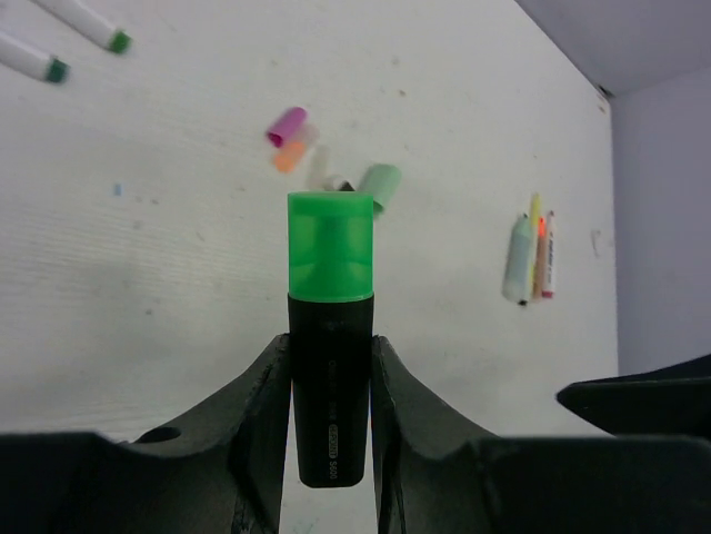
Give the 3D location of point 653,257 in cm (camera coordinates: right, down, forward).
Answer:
(49.1, -2.2, 72.2)

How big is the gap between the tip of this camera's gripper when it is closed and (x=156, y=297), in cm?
12.8

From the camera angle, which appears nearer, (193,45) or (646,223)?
(193,45)

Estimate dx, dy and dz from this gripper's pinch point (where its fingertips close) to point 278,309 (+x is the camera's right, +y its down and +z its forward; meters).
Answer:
(-0.045, 0.001, 0.128)

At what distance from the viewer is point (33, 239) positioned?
193 mm

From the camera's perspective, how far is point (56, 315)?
19.7cm

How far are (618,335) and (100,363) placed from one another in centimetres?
78.3

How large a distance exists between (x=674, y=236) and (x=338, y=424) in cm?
77.4

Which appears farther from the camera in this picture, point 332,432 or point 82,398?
point 82,398

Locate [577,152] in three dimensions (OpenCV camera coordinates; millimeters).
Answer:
(318, -174, 637)

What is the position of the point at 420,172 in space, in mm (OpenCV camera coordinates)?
(51, -86, 383)

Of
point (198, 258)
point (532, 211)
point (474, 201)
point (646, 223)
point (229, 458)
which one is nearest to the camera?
point (229, 458)

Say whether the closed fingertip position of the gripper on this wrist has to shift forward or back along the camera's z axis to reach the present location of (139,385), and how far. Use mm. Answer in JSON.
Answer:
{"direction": "forward", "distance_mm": 71}

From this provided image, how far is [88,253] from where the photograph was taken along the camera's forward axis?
0.207 metres

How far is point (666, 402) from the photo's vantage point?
0.212 metres

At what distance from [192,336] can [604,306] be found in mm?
642

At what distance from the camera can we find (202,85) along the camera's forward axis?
251 mm

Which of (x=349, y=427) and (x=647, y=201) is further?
(x=647, y=201)

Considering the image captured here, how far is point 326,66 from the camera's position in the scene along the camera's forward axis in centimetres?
31.7

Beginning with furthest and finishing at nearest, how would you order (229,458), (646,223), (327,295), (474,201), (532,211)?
(646,223)
(532,211)
(474,201)
(327,295)
(229,458)

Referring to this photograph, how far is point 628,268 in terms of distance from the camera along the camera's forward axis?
74.7cm

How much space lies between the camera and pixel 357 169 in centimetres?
33.1

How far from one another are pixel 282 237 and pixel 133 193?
0.299 ft

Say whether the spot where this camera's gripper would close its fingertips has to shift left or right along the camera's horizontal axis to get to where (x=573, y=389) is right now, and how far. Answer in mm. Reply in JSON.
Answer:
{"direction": "right", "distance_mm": 113}

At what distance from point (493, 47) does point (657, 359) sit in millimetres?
558

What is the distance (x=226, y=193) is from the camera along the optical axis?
0.257 metres

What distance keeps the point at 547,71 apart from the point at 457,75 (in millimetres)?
230
